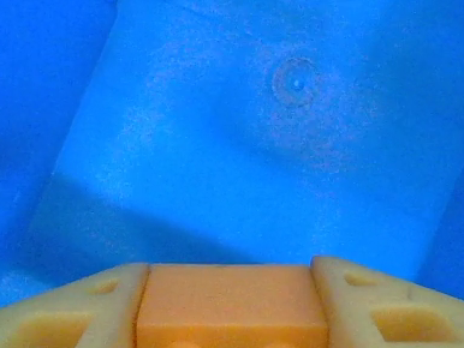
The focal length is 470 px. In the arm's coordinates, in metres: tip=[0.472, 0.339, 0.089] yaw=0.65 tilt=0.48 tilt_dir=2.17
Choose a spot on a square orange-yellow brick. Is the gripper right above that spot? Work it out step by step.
Square orange-yellow brick: pixel (232, 310)
Spot straight below the gripper: (230, 283)
Offset right in the image ≈ 0.000 m
Offset up in the image ≈ 0.001 m
Image right, in the arm's axes = (cos(yaw), sin(yaw)) = (cos(0.65), sin(0.65)) = (0.796, 0.605)
Image up, in the arm's axes = (-sin(yaw), cos(yaw)) = (-0.605, 0.796)
Move = offset right · image right + offset up · image up = 0.000 · (0.796, 0.605) + 0.001 · (-0.605, 0.796) = (-0.001, 0.001) m
Goal = tip + move = (0.472, 0.339) + (-0.001, 0.001) = (0.471, 0.340) m
Distance to move = √((-0.001)² + 0.001²) = 0.001 m
Lined up (within 0.02 m)? 0.001 < 0.02, so yes
